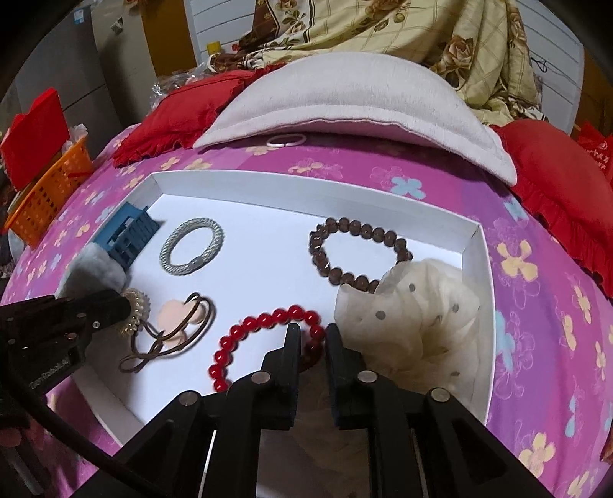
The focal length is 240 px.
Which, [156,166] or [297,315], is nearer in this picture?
[297,315]

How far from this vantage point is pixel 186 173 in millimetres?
205

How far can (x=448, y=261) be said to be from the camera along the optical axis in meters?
0.154

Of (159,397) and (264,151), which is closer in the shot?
(159,397)

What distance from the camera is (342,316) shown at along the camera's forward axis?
11.5 cm

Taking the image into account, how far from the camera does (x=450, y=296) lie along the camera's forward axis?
106 mm

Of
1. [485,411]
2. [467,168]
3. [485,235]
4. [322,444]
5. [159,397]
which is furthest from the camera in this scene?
[467,168]

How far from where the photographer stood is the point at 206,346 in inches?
5.26

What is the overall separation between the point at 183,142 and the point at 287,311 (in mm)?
374

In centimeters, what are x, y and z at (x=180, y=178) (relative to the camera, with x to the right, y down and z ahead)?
(-13.8, -10.1, 21.3)

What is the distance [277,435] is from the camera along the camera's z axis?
0.334 ft

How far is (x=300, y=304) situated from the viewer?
14.6 centimetres

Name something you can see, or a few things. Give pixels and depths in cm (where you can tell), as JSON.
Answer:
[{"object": "orange basket", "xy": [49, 187]}, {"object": "cream dotted scrunchie", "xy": [414, 317]}, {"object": "white ring", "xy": [287, 140]}, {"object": "red bead bracelet", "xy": [268, 320]}, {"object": "grey pillow", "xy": [356, 99], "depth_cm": 20.5}, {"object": "brown bead bracelet", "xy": [356, 249]}]

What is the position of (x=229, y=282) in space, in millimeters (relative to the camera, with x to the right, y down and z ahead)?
(-56, 7, 160)

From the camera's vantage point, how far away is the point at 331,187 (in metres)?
0.165

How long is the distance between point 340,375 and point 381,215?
124 mm

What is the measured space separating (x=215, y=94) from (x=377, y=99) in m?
0.282

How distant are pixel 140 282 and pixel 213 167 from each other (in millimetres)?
174
